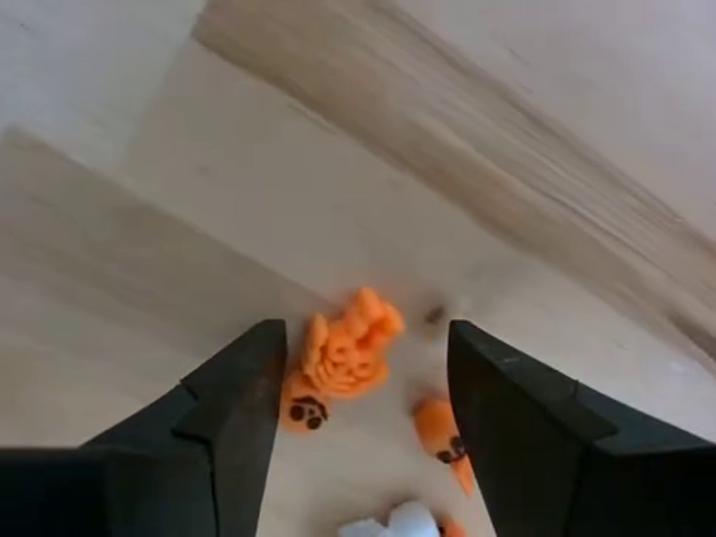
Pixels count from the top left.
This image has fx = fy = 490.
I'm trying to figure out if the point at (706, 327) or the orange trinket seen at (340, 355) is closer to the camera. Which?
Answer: the orange trinket seen at (340, 355)
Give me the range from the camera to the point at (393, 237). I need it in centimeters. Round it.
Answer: ~10 cm
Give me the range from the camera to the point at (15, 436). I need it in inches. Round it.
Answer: ~4 in
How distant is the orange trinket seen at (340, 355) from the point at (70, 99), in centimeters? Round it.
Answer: ~7 cm
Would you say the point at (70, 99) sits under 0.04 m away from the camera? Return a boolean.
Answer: false
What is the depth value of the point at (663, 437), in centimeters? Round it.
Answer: ~6 cm
